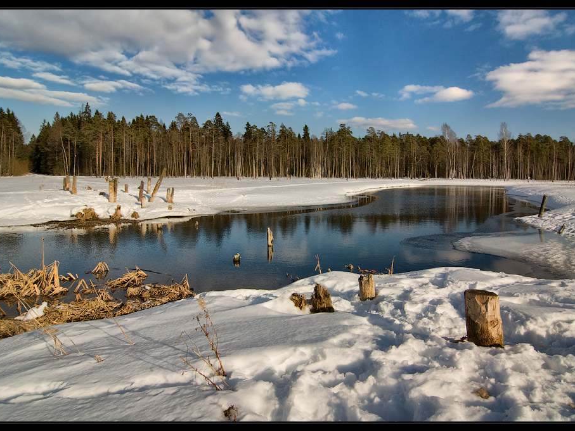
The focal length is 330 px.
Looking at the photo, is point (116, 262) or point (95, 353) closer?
point (95, 353)

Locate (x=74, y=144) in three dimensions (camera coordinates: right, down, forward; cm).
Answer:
(-3663, -1216, 5646)

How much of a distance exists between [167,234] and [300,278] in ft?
32.4

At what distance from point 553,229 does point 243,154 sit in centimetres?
6688

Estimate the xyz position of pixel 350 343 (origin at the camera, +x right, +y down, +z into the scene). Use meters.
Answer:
(0.85, 1.72, 4.39)

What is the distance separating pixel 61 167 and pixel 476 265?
65251 mm

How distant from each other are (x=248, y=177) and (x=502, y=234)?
54.3m

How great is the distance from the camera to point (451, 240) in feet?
50.1

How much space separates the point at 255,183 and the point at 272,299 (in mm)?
43379

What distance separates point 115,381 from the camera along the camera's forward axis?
141 inches

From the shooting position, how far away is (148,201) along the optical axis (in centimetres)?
2565

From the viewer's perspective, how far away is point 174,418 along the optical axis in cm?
287

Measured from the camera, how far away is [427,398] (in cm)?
305

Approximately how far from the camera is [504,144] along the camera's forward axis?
73.3m

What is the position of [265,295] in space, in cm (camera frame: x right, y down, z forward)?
(-48, 179, 731)

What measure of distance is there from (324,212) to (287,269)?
16.0m

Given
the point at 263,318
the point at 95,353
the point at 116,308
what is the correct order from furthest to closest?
the point at 116,308 → the point at 263,318 → the point at 95,353

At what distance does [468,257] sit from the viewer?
39.5 ft

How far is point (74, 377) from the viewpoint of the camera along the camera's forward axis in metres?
3.71

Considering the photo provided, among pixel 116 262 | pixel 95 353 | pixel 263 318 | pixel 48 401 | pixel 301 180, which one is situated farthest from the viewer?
pixel 301 180

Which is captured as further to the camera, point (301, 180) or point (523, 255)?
point (301, 180)

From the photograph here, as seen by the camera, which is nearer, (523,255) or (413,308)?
(413,308)

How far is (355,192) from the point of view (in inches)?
1816
